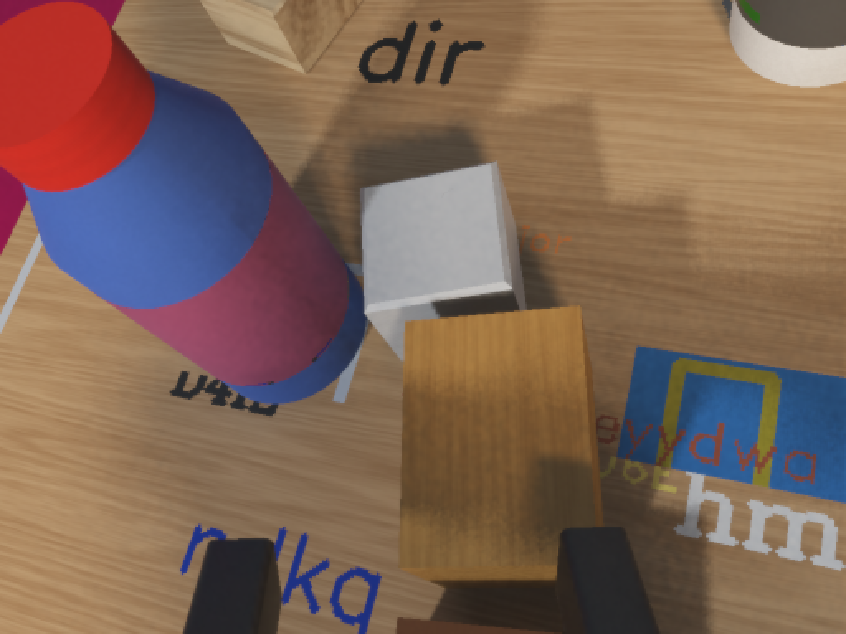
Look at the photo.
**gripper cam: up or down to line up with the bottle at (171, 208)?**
up

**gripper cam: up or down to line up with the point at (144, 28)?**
up

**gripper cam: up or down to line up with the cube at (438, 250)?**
up

